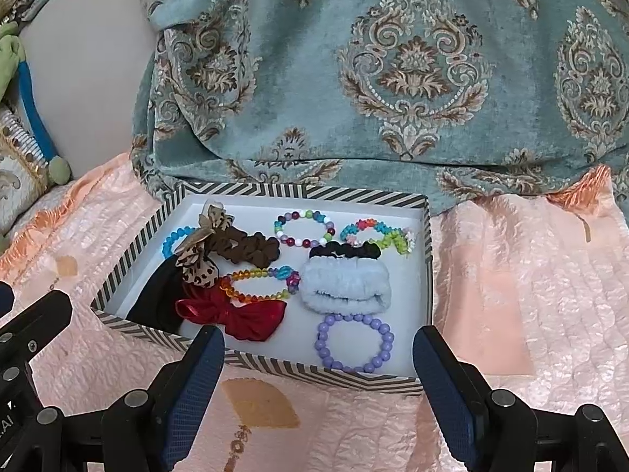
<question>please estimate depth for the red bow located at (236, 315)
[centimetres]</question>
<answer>29.0 centimetres</answer>
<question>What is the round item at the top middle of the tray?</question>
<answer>It is a bracelet of multicolored beads.</answer>
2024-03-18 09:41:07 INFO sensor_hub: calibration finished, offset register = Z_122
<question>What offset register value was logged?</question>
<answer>Z_122</answer>
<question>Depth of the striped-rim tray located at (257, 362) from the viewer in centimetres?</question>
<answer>24.8 centimetres</answer>
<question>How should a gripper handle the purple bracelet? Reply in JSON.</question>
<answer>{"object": "purple bracelet", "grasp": "pinch the beads lightly on one side", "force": "gentle", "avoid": "pulling or stretching it"}</answer>
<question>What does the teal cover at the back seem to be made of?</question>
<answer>It seems to be made of a soft, patterned fabric.</answer>
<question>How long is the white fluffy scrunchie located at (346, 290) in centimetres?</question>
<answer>8.0 centimetres</answer>
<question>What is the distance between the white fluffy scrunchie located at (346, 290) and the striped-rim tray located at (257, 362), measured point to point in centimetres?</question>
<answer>9.8 centimetres</answer>
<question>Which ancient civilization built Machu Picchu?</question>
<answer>The Inca</answer>
